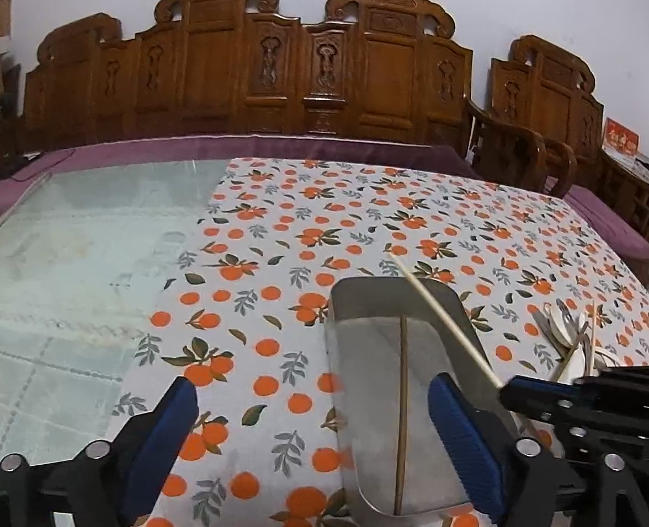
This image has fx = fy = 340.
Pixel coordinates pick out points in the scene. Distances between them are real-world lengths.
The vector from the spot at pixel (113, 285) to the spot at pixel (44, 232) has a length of 25.8 centimetres.
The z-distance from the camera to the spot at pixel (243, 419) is 24.2 centimetres.
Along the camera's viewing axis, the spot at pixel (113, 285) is 35.4 centimetres out.
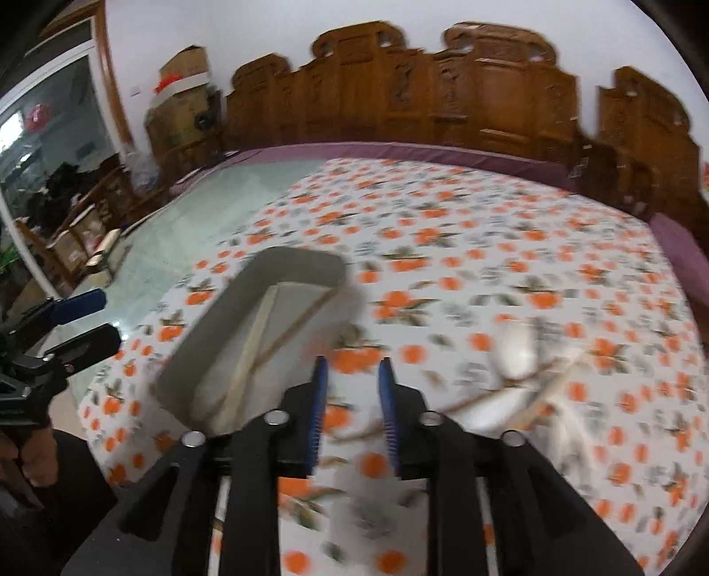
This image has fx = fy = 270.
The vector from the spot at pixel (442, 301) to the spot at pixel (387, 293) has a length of 6.0 centimetres.
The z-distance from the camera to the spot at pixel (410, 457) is 6.5 centimetres.
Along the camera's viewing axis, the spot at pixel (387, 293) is 29.9 centimetres out.
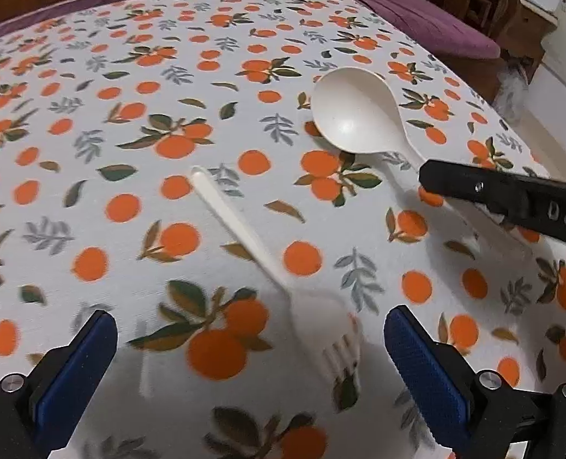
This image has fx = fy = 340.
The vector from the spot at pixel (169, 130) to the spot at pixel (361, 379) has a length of 20.1 centimetres.
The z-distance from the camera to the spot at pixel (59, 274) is 15.2 centimetres.
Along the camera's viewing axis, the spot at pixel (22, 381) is 6.0 centimetres out.
